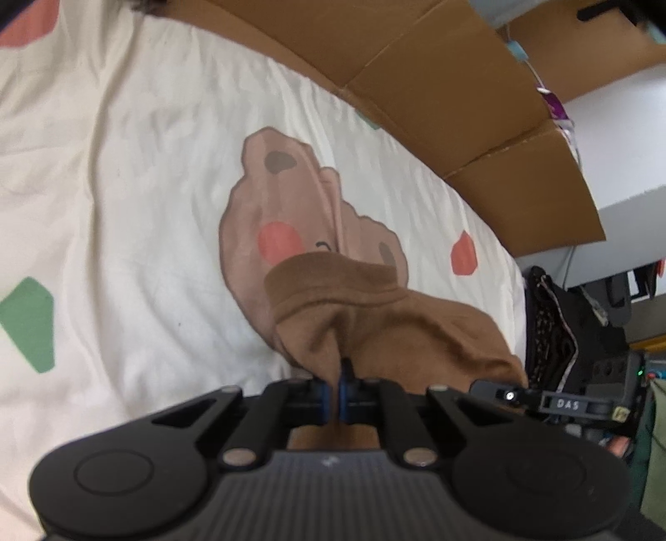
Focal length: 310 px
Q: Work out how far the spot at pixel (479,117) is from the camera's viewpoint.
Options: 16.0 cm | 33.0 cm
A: 33.0 cm
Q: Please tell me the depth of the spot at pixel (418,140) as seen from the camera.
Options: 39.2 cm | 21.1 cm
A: 39.2 cm
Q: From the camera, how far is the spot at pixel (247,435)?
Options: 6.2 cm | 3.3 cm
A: 6.2 cm
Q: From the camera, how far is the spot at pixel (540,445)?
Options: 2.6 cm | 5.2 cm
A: 5.2 cm
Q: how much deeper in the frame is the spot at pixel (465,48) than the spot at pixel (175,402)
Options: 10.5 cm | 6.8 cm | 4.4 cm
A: 10.5 cm
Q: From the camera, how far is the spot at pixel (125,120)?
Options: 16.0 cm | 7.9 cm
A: 16.0 cm
